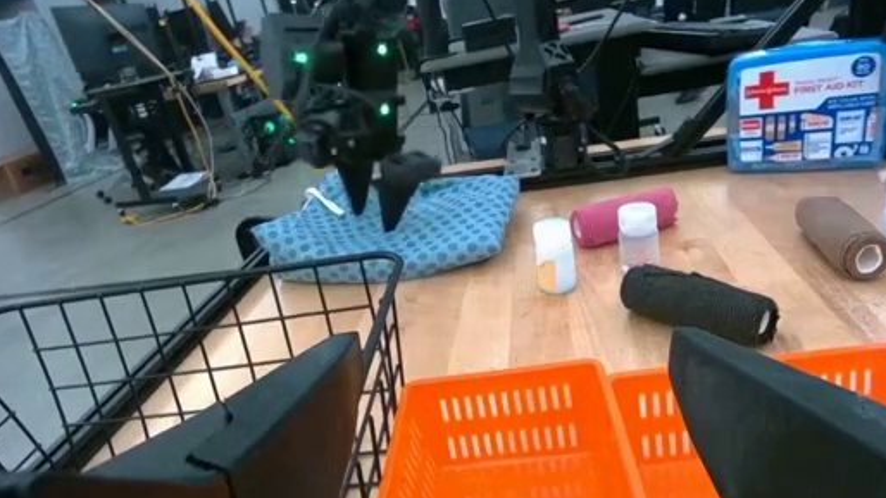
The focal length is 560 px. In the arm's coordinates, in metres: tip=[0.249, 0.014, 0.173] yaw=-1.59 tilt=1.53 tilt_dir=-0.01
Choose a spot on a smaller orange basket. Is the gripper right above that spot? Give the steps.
Smaller orange basket: pixel (509, 471)
Spot straight below the gripper: below the image
Gap right in the image ~ -0.018 m
Gap up in the image ~ 0.153 m
Image right, in the arm's axes = (cos(yaw), sin(yaw)) = (cos(-1.59), sin(-1.59)) = (-0.019, -1.000)
Image up, in the arm's axes = (-sin(yaw), cos(yaw)) = (1.000, -0.019)
Move = gap right * image right + gap up * image up = -0.018 * (-0.019, -1.000) + 0.153 * (1.000, -0.019) = (0.153, 0.015) m
Target = tip + move = (0.249, 0.014) + (0.153, 0.015) = (0.402, 0.029) m
Distance to move = sqrt(0.153**2 + 0.015**2) = 0.154 m
Lined up (within 0.02 m)? 0.154 >= 0.02, so no
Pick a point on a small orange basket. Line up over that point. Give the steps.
Small orange basket: pixel (885, 371)
Spot straight below the gripper: below the image
Gap right in the image ~ 0.175 m
Gap up in the image ~ 0.137 m
Image right, in the arm's axes = (cos(yaw), sin(yaw)) = (cos(-1.59), sin(-1.59)) = (-0.019, -1.000)
Image up, in the arm's axes = (-sin(yaw), cos(yaw)) = (1.000, -0.019)
Move = gap right * image right + gap up * image up = 0.175 * (-0.019, -1.000) + 0.137 * (1.000, -0.019) = (0.134, -0.178) m
Target = tip + move = (0.249, 0.014) + (0.134, -0.178) = (0.383, -0.164) m
Distance to move = sqrt(0.134**2 + (-0.178)**2) = 0.223 m
Lined up already (within 0.02 m)? 0.223 >= 0.02, so no
